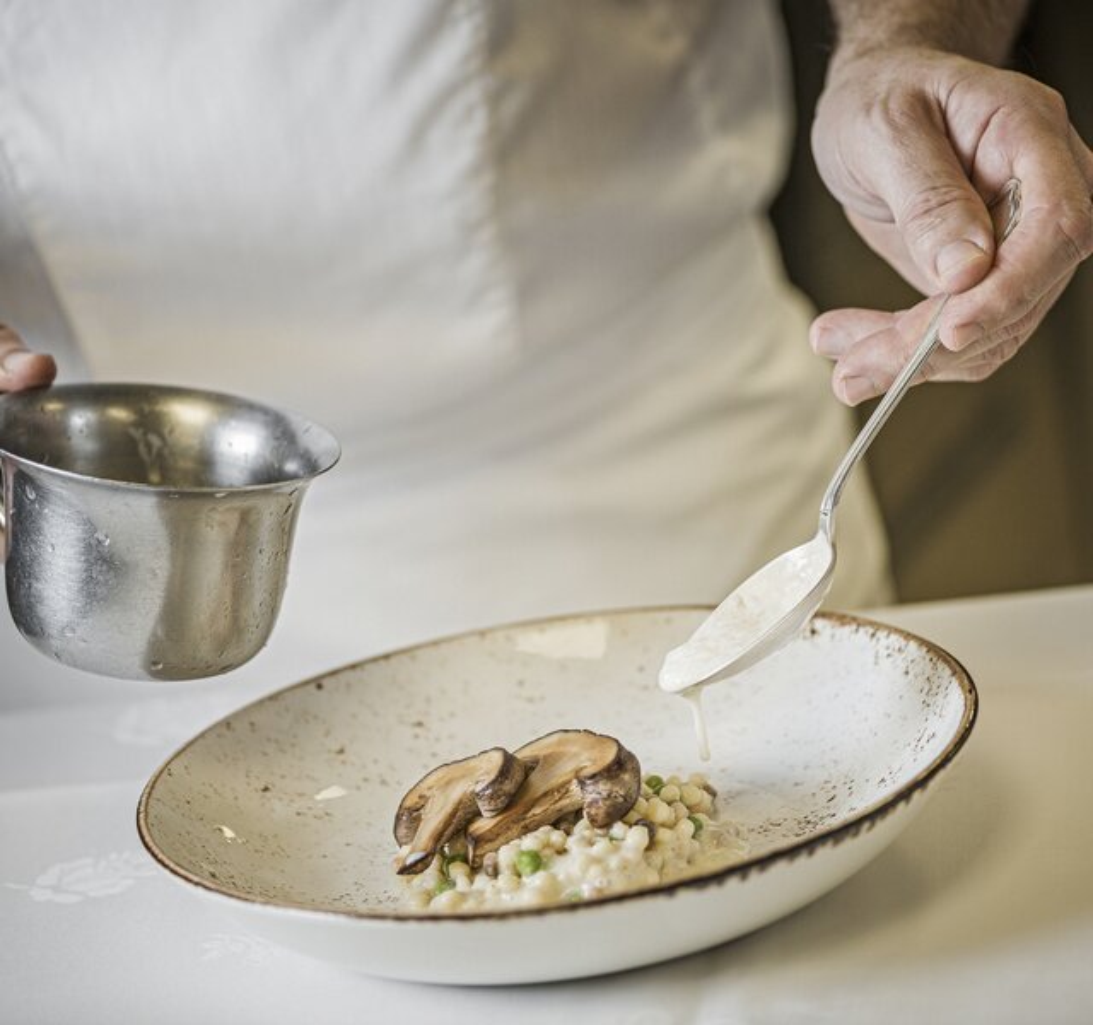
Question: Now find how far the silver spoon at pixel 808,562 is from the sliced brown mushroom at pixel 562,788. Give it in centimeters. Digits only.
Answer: 11.5

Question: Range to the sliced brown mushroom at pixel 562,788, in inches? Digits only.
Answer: 24.8

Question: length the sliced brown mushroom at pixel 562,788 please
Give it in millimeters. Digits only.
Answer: 52

